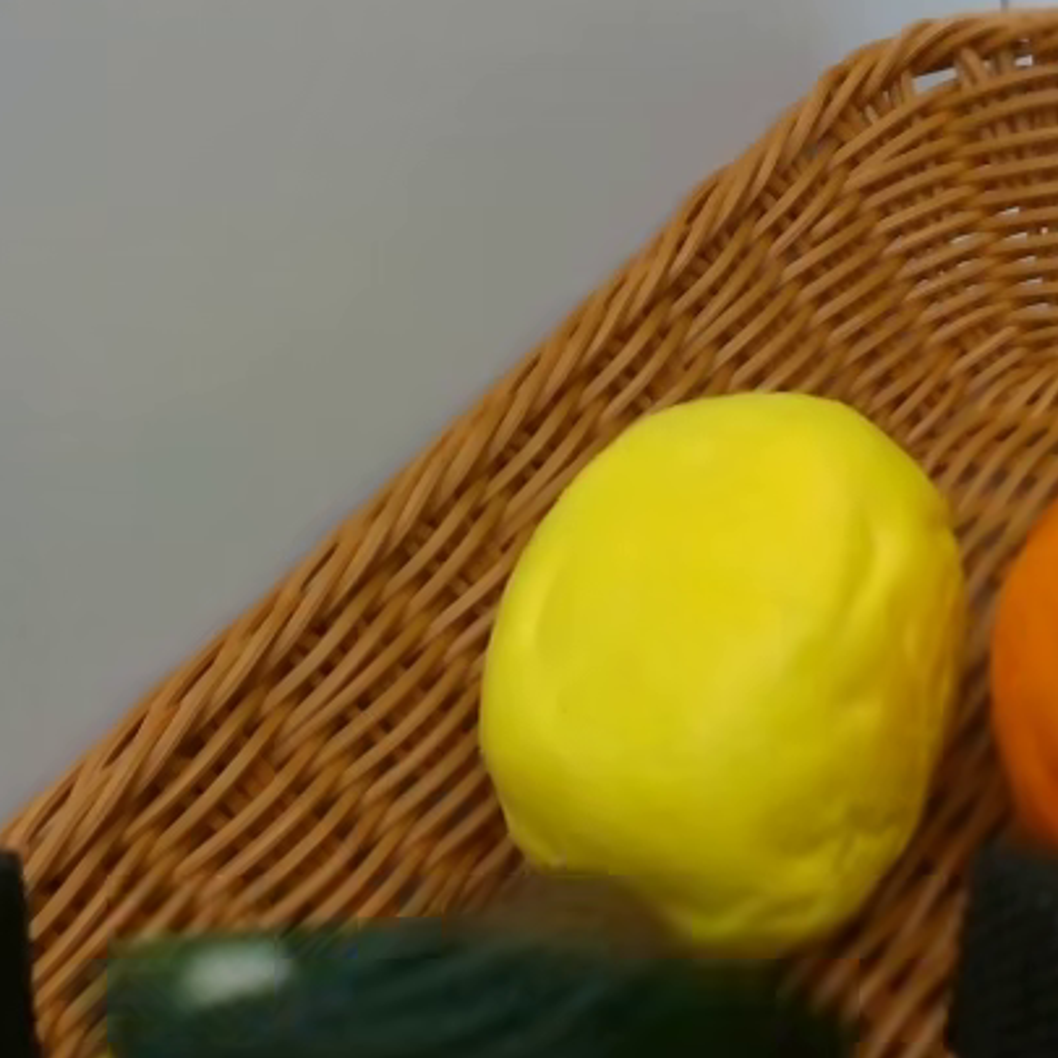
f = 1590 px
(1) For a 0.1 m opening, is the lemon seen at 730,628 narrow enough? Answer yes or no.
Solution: yes
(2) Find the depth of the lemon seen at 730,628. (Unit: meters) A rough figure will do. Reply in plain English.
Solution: 0.19 m, roughly.
